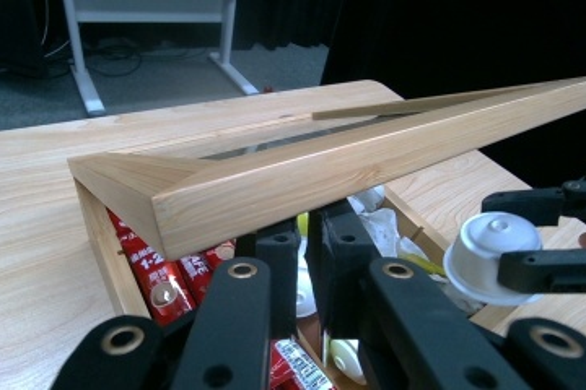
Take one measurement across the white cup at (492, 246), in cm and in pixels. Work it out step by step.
Physical size ≈ 5.0 cm
Edge pixels: (489, 302), (495, 211)
Size in the image = √((495 − 489)² + (302 − 211)²) = 91 px
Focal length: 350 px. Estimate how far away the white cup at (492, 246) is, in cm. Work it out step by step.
Distance = focal length × physical size ÷ size in the image = 350 × 5.0 ÷ 91 = 19.2 cm
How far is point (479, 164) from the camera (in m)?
0.500
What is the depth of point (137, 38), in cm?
202.3
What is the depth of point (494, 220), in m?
0.193
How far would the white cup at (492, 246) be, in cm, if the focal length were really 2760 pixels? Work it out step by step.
Distance = focal length × physical size ÷ size in the image = 2760 × 5.0 ÷ 91 = 151.6 cm
